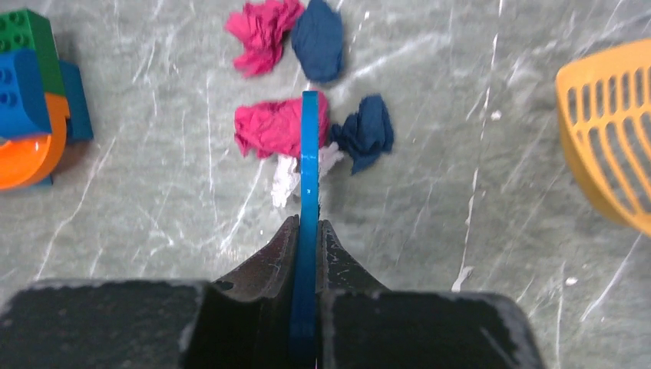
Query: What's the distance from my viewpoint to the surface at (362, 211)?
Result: roughly 26.9 cm
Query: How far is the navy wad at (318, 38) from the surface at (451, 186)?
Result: roughly 15.1 cm
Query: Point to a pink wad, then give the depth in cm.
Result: (272, 129), 24.0 cm
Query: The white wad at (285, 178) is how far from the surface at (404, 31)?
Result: roughly 14.9 cm
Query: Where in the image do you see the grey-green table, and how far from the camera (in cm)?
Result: (477, 254), 26.3 cm
